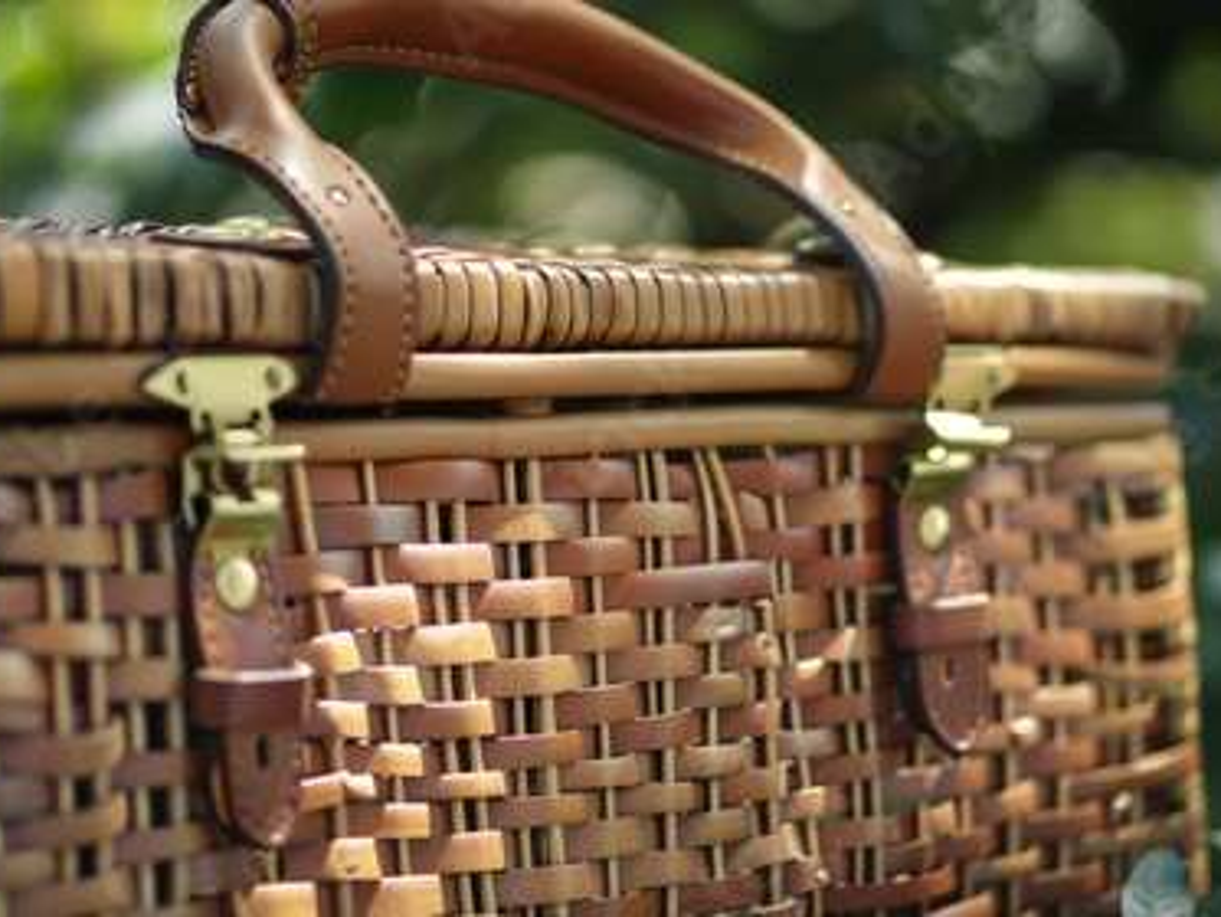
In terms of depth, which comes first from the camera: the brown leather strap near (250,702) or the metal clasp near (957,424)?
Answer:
Pretty sure it's the brown leather strap.
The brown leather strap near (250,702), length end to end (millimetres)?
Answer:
84 mm end to end.
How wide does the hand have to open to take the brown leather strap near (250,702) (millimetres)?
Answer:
Best guess: 31 mm.
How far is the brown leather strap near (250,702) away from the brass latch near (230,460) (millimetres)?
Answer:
roughly 64 mm
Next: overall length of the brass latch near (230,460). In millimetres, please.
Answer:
Around 67 mm long.
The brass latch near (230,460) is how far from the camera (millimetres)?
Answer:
Approximately 812 mm.
